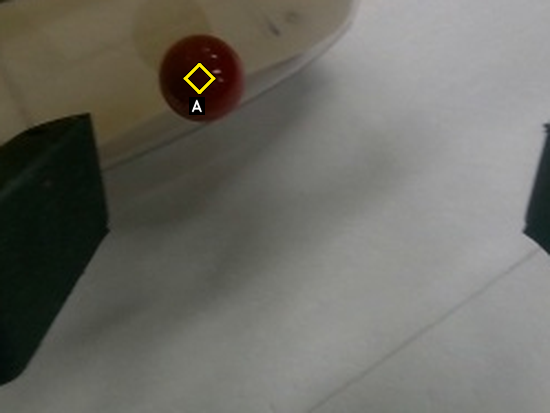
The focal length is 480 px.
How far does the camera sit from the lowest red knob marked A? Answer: Approximately 9.4 cm
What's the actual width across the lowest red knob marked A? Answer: Approximately 1.7 cm
